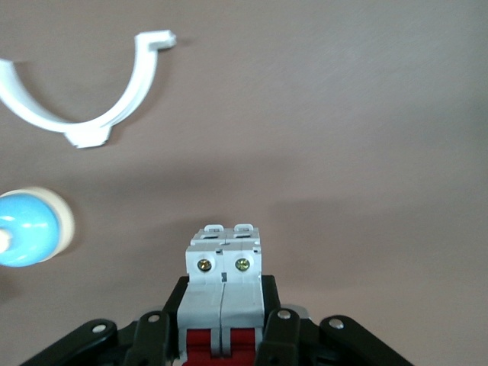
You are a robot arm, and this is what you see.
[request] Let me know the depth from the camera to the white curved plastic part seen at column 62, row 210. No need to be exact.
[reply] Maybe 9 inches.
